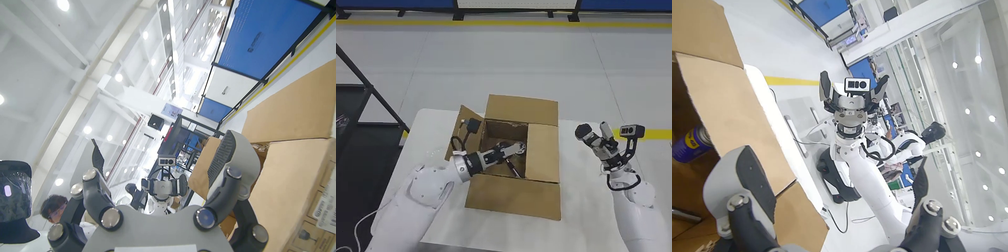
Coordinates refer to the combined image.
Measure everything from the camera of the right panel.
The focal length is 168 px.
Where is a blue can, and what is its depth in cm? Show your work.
Position in the image: (689, 141)
Endpoints: (684, 135), (697, 157)
Span in pixels = sqrt((697 - 684)**2 + (157 - 135)**2) = 26 px
Real span ~ 4.1 cm
Distance from the camera = focal length * real span / span in pixels = 168 * 4.1 / 26 = 26.5 cm
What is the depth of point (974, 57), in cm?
636.3
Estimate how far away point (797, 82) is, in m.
2.301
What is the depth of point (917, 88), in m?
7.545
